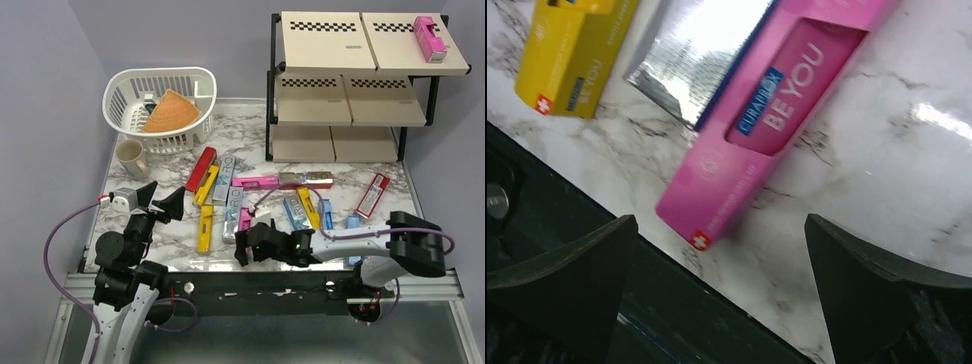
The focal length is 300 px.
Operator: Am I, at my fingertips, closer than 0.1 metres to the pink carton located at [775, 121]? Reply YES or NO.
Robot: YES
